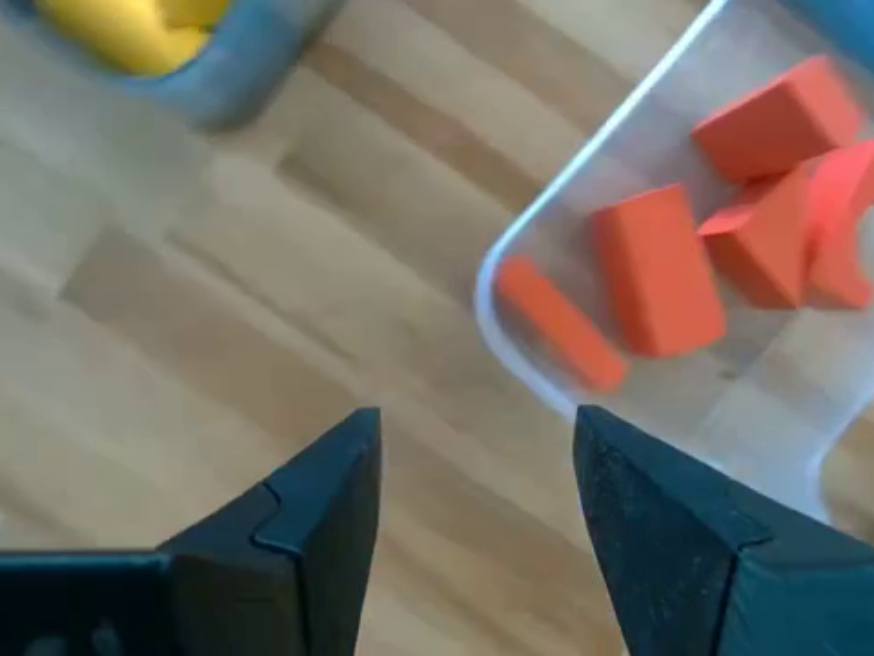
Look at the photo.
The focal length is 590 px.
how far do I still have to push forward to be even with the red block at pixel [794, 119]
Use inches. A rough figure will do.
~4 in.
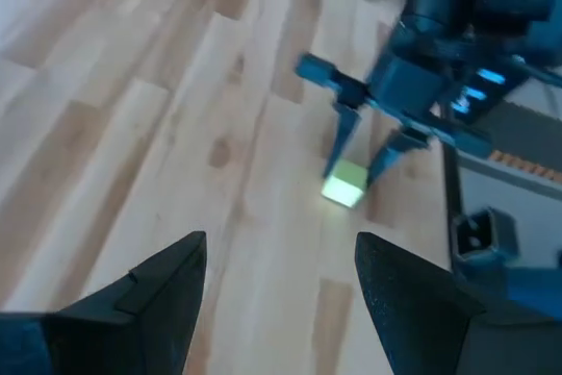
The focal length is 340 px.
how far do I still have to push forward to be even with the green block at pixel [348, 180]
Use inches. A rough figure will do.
~8 in.
